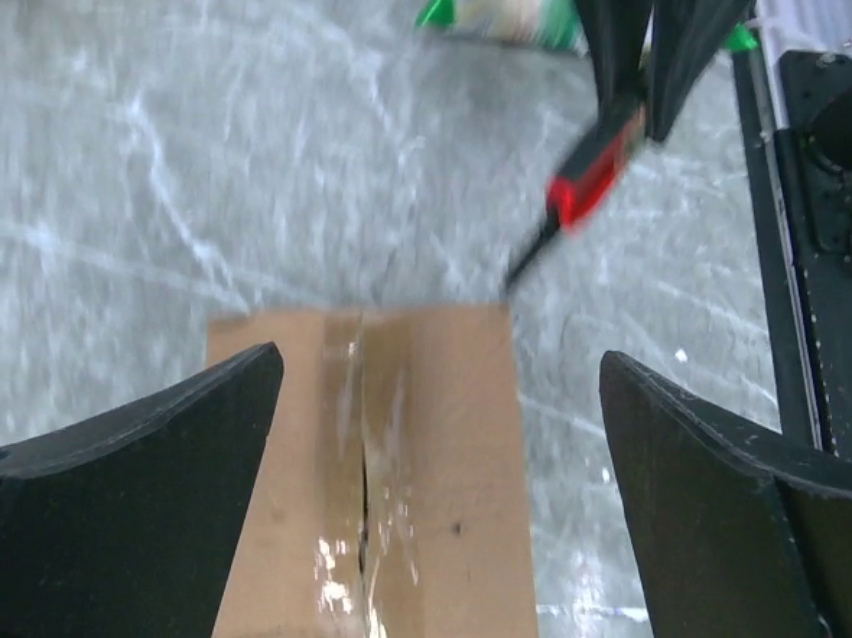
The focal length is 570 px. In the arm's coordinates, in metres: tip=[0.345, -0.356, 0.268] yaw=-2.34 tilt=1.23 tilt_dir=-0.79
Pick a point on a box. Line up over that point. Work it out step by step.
Box: pixel (386, 526)
Spot straight below the gripper: (432, 429)
Gap right in the picture ≈ -0.021 m
Gap up in the picture ≈ -0.046 m
Picture right, in the arm's axes = (cos(yaw), sin(yaw)) = (cos(-2.34), sin(-2.34)) = (-0.696, -0.718)
Picture up, in the arm's axes = (-sin(yaw), cos(yaw)) = (0.718, -0.696)
Move = gap right × picture right + gap up × picture up = -0.021 × (-0.696, -0.718) + (-0.046) × (0.718, -0.696) = (-0.018, 0.047) m
New position = tip + move = (0.345, -0.356) + (-0.018, 0.047) = (0.327, -0.309) m
Distance to move = √((-0.018)² + 0.047²) = 0.050 m
Lined up before the move (within 0.02 m)? 0.050 ≥ 0.02, so no
